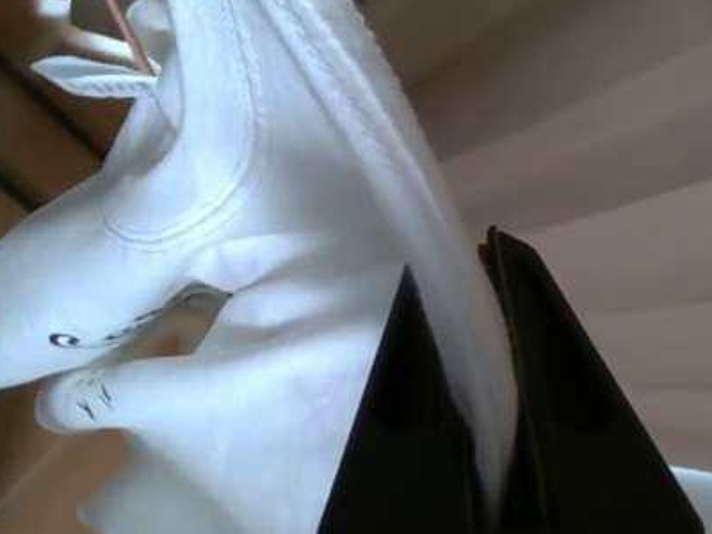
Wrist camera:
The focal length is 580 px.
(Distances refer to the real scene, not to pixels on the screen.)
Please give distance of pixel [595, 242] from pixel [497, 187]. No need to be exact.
Roughly 16 centimetres.
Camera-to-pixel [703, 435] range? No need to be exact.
About 93 centimetres.
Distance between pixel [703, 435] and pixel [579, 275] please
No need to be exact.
It's about 39 centimetres.
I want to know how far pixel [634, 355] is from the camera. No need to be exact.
The depth is 91 centimetres.
